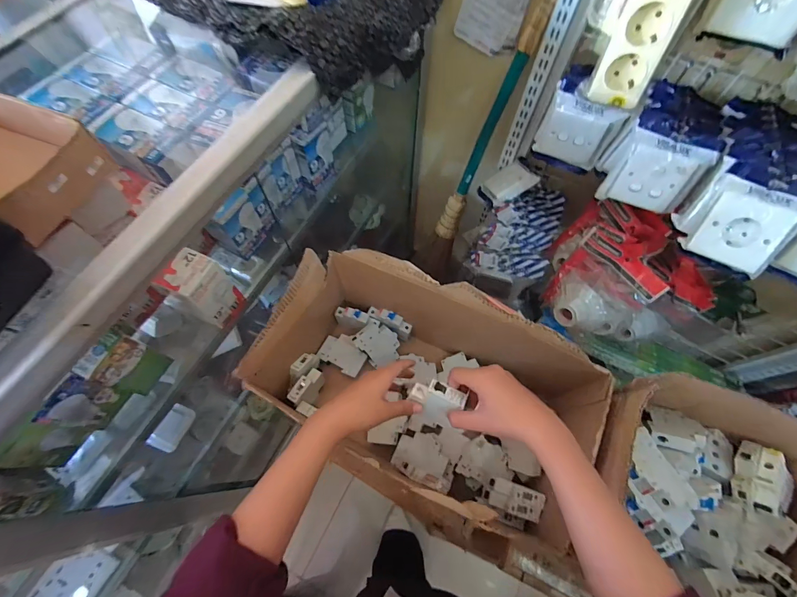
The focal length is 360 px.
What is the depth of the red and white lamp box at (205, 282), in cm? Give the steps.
Edge pixels: (168, 263), (238, 313)
Actual size ≈ 12.2 cm
Size in pixels = √((238 - 168)² + (313 - 263)²) = 86 px
Distance = focal length × actual size / size in pixels = 360 × 12.2 / 86 = 51.1 cm
